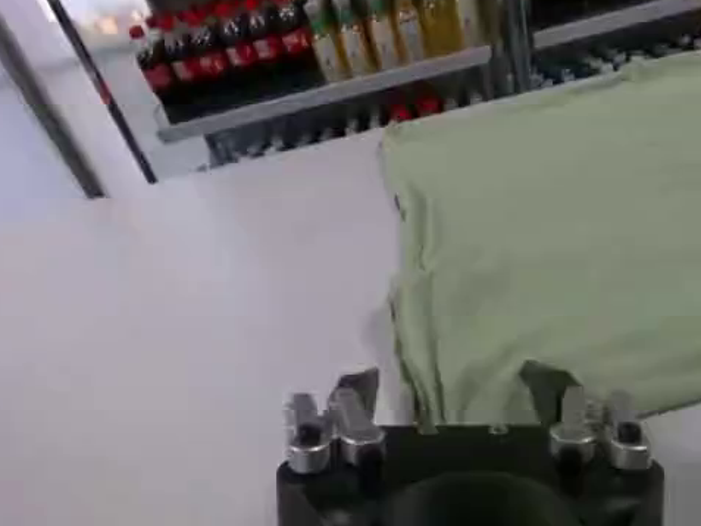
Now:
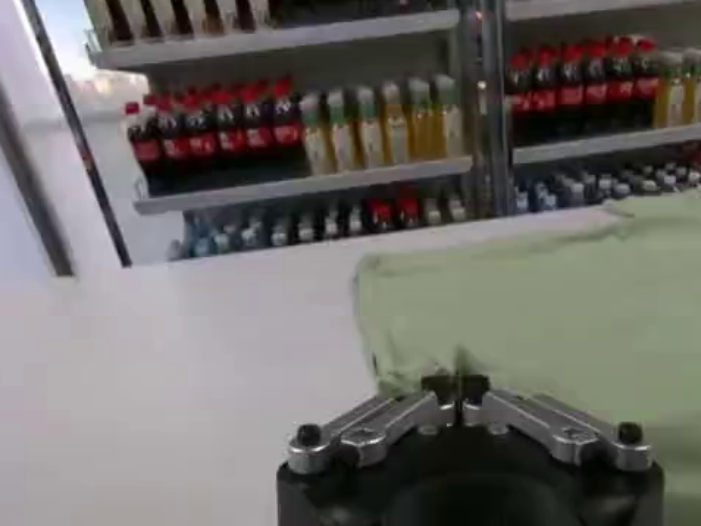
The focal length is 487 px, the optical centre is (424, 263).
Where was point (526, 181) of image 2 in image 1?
[551, 67]
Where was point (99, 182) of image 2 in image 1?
[120, 117]
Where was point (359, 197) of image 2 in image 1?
[377, 103]
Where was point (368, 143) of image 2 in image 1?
[380, 42]
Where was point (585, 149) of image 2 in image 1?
[612, 23]
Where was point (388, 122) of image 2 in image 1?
[399, 17]
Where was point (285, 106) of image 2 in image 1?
[290, 11]
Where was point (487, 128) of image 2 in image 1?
[504, 8]
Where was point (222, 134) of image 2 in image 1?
[230, 49]
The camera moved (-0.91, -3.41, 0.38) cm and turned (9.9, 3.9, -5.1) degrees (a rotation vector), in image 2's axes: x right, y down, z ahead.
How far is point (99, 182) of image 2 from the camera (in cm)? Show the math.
Match in image 1: (120, 117)
Lens distortion: small
Without the rotation = (120, 117) rotated by (-9.9, -3.9, 5.1) degrees = (97, 173)
Disparity in y = 173 - 182 = -9 px, too small to triangulate
Estimated depth ≈ 114.7 cm
